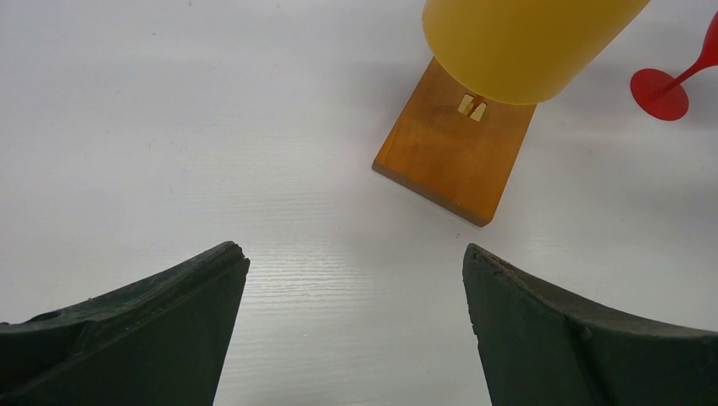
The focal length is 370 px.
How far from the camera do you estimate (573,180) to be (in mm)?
384

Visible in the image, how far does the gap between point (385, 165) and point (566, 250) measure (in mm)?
196

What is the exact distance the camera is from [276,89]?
0.370m

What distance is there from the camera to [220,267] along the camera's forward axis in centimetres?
12.4

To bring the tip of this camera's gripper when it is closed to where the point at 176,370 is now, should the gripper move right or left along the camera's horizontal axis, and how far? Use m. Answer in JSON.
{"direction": "left", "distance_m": 0.045}

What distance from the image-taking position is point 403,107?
36.1 centimetres

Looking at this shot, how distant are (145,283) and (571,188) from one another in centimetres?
39.6

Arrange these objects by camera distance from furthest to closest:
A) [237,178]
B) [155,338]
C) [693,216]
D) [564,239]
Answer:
1. [693,216]
2. [564,239]
3. [237,178]
4. [155,338]

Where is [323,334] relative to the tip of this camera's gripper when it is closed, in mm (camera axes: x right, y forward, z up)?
(-28, 151, -88)

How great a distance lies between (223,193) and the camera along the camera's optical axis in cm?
32.8

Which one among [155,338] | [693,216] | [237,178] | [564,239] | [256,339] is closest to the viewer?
[155,338]

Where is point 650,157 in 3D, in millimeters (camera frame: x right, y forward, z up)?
(322, 408, 56)

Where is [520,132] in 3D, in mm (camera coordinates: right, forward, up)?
(159, 371, 76)

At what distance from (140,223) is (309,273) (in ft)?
0.491

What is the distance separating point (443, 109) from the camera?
0.366 metres

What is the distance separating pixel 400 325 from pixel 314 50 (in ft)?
0.959

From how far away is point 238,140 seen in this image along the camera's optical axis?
0.346 m

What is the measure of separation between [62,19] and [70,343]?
0.444 m

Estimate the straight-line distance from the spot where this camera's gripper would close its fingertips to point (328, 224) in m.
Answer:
0.184

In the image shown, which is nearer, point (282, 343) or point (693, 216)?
point (282, 343)

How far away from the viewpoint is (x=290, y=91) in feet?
1.218

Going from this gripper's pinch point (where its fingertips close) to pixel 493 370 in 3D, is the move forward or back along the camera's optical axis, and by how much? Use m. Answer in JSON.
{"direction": "back", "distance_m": 0.038}

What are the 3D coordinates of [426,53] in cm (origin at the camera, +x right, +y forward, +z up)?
(7.0, 41.1, 17.2)

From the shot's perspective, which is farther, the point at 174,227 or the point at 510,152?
the point at 510,152

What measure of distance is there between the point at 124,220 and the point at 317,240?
6.45 inches

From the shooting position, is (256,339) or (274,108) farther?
(274,108)

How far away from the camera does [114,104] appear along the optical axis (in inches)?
13.42
